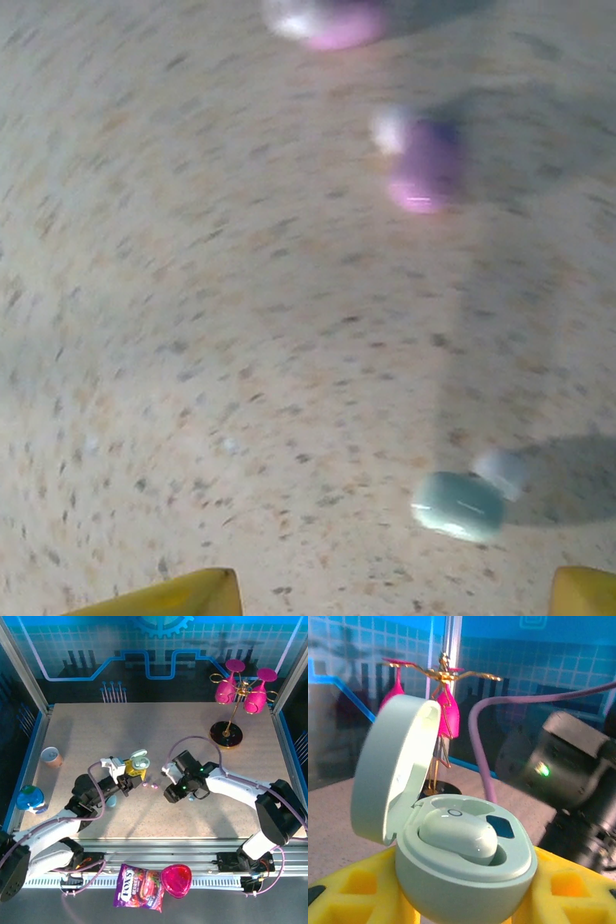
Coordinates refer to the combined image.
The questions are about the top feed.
is the loose mint earbud at (x=460, y=502) on the gripper's right side
Write 1 for yes and 0 for no. 1
